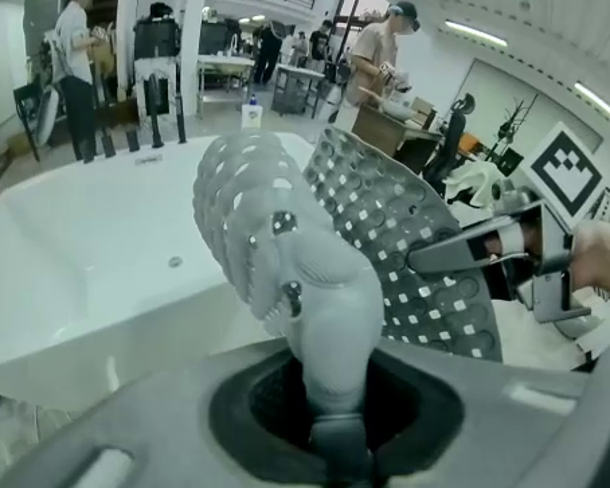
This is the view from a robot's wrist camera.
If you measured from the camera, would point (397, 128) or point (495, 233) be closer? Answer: Point (495, 233) is nearer.
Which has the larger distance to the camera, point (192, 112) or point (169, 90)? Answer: It's point (192, 112).
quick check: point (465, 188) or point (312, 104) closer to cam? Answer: Should be point (465, 188).
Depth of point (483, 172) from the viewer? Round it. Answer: Somewhere near 1.0m.
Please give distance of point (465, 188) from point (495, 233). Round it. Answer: About 1.6m apart.
